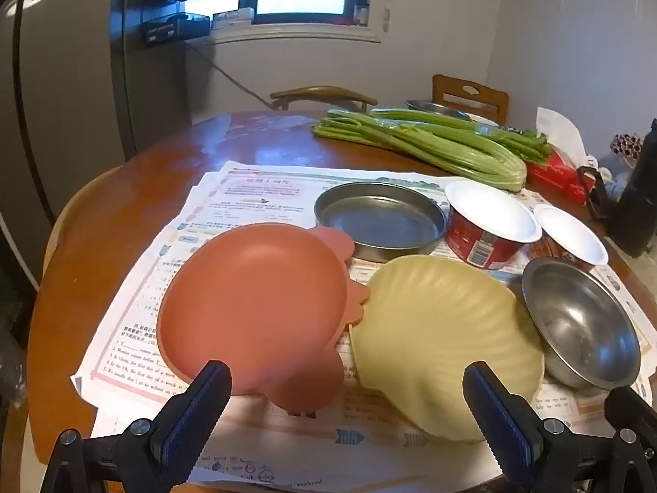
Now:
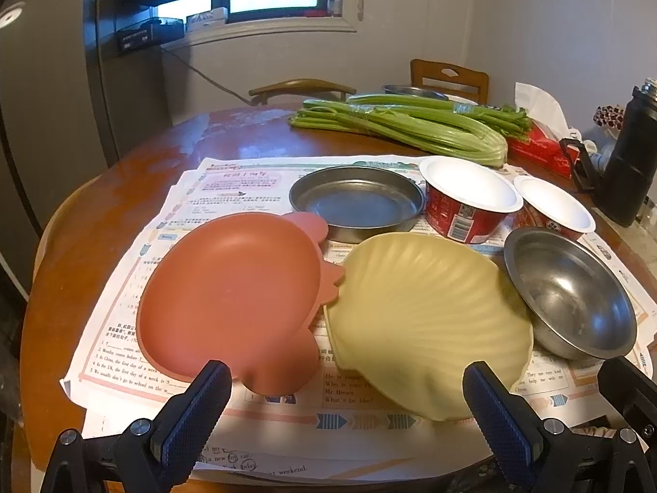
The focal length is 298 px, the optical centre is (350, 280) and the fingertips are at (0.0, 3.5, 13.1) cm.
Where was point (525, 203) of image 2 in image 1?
[544, 233]
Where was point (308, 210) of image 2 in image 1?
[331, 225]
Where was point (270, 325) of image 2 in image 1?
[293, 339]
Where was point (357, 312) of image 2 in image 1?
[379, 332]
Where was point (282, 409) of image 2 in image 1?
[301, 422]
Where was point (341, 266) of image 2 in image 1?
[365, 285]
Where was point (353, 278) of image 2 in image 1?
[377, 298]
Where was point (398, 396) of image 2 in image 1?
[418, 417]
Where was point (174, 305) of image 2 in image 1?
[196, 312]
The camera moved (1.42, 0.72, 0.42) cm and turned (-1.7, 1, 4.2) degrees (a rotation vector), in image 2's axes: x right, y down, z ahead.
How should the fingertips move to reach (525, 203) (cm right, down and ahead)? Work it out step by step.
Match in image 1: (544, 233)
Lens distortion: too large to triangulate
Depth ≈ 25.5 cm
Right of the camera ≈ 17.8 cm
Down from the camera ≈ -7.8 cm
Offset = (right, down, depth) - fingertips = (17.8, -7.8, 25.5) - (0.0, 3.5, 13.1) = (17.8, -11.3, 12.4) cm
Between the fingers? no
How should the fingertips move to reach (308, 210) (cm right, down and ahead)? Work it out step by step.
Match in image 1: (331, 225)
Lens distortion: too large to triangulate
Depth ≈ 30.1 cm
Right of the camera ≈ -4.4 cm
Down from the camera ≈ -7.2 cm
Offset = (right, down, depth) - fingertips = (-4.4, -7.2, 30.1) - (0.0, 3.5, 13.1) = (-4.4, -10.7, 17.0) cm
Between the fingers? no
